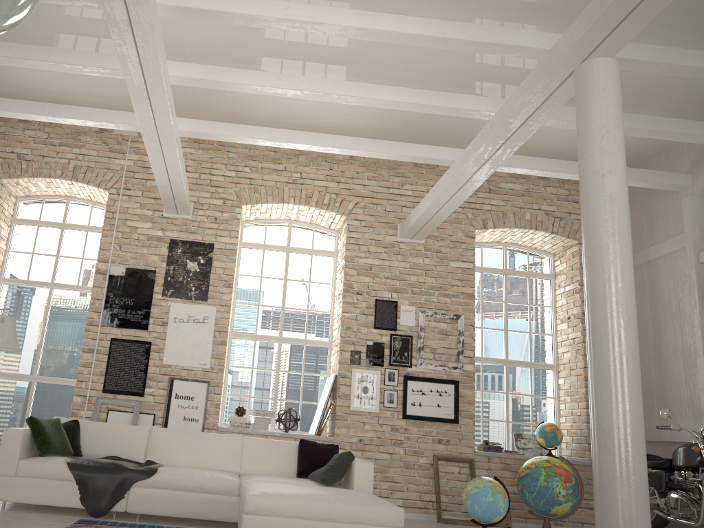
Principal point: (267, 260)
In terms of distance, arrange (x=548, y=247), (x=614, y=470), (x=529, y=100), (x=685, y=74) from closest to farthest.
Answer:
(x=614, y=470), (x=529, y=100), (x=685, y=74), (x=548, y=247)

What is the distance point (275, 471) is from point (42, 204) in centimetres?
518

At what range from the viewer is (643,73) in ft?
20.9

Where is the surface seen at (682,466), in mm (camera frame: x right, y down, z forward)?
(4240, 2102, 6265)

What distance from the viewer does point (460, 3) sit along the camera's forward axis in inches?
221

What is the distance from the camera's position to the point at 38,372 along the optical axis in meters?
8.19

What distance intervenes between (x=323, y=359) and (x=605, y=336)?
5491 mm

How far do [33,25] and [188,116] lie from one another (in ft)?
7.41

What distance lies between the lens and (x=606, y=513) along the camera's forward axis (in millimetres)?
2948

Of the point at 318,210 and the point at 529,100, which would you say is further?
the point at 318,210

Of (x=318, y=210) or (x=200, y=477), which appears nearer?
(x=200, y=477)

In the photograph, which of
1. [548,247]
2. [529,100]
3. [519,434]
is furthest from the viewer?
[548,247]

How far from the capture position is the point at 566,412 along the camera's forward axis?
823cm

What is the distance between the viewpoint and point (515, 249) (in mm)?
9045

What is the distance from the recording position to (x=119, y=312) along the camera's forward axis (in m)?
7.74

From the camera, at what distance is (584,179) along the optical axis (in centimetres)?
343

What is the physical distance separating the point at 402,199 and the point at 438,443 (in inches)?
127

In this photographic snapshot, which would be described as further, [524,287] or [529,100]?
[524,287]

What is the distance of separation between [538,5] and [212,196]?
4425 millimetres

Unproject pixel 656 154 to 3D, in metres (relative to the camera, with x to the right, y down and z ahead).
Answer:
(5.09, -1.39, 8.01)

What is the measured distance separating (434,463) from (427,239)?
288 centimetres

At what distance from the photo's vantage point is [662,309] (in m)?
7.61

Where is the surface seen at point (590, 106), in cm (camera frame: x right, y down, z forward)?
(184, -88, 350)
